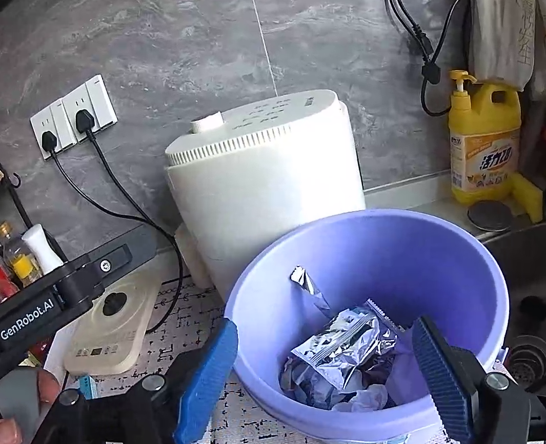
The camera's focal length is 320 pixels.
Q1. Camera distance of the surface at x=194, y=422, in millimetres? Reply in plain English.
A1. Along the camera's viewing axis, the surface at x=194, y=422 is 68 millimetres out.

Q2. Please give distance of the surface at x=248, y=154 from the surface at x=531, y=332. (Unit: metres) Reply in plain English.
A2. The segment joining the surface at x=248, y=154 and the surface at x=531, y=332 has a length of 0.54 metres.

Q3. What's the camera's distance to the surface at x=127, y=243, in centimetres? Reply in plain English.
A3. The distance from the camera to the surface at x=127, y=243 is 15 centimetres.

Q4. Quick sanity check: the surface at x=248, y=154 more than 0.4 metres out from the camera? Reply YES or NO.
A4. NO

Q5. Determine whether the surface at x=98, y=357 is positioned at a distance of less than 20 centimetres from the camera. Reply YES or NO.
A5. NO

